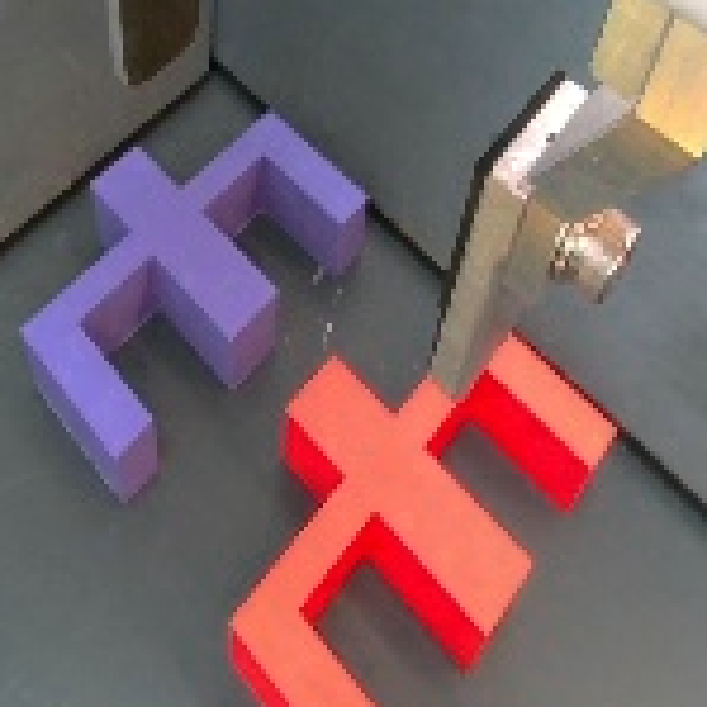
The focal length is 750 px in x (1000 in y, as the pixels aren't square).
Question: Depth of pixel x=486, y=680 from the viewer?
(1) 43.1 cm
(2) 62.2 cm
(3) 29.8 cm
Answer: 3

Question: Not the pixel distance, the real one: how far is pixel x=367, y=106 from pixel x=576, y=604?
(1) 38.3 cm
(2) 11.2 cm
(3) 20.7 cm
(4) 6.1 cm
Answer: 3

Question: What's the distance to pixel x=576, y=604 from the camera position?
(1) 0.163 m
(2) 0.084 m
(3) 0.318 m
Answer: 3

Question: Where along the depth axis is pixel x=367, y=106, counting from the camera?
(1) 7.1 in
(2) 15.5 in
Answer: 2

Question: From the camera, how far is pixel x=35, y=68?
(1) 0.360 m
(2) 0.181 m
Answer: 1

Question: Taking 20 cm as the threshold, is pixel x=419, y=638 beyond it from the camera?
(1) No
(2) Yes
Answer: 2

